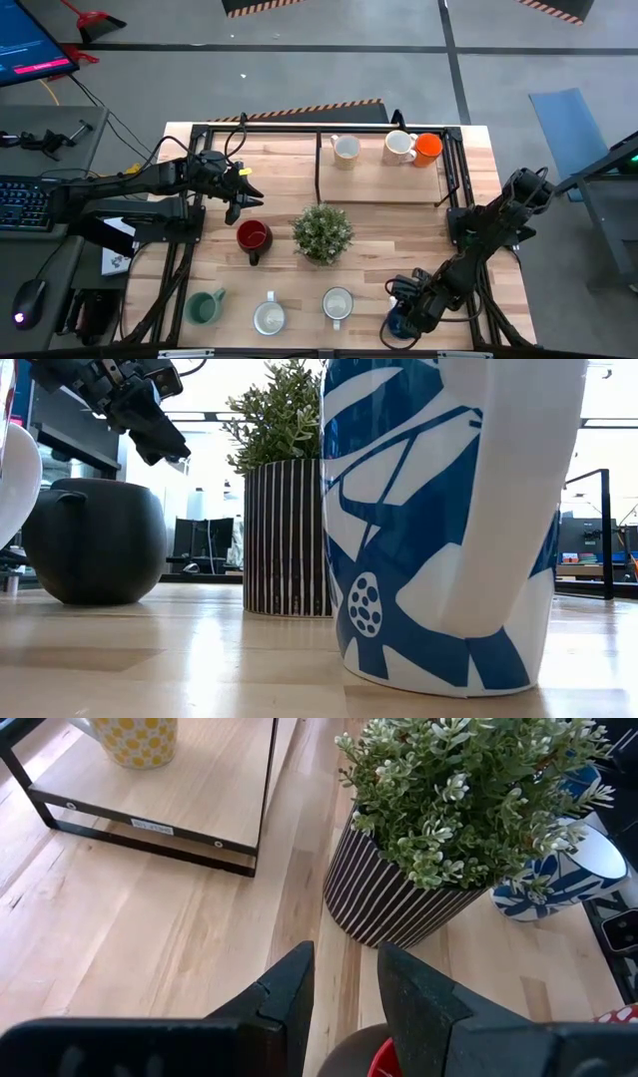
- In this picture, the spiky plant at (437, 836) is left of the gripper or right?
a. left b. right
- b
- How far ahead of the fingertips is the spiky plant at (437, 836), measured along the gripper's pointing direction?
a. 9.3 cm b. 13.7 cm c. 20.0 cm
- a
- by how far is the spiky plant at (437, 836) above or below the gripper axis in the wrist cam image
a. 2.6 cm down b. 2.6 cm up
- b
